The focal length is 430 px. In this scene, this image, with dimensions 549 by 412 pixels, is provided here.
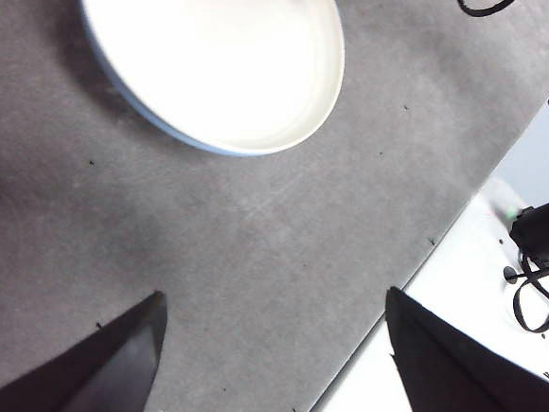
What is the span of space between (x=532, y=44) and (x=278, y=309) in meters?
0.61

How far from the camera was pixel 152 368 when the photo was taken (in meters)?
0.11

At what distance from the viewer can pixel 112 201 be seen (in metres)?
0.33

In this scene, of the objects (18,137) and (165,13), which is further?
(165,13)

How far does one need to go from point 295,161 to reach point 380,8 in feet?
0.91

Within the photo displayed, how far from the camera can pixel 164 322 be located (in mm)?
123

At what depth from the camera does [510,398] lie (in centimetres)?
7.0

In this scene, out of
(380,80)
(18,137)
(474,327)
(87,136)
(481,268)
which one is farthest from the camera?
(380,80)

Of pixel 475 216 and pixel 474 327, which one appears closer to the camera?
pixel 474 327

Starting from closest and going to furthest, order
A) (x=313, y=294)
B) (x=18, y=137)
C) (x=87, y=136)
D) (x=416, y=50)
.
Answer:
(x=18, y=137) < (x=87, y=136) < (x=313, y=294) < (x=416, y=50)

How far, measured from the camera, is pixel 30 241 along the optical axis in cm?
29.7

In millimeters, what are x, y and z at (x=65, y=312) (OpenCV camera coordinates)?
(-139, 71, 291)

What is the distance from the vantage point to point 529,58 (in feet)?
2.13

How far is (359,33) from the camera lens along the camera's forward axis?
51.3cm

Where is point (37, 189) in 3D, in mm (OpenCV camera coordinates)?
(-169, -12, 309)

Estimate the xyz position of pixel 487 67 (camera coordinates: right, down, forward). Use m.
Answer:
(0.297, -0.193, 0.597)

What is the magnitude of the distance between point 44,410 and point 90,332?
9.61 inches

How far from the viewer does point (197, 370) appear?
0.31 m

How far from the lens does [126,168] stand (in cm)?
34.0

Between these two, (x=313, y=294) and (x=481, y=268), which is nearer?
(x=313, y=294)

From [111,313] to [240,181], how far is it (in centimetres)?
14.8

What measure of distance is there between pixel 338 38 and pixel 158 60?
0.505 feet

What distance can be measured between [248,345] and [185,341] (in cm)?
4.9
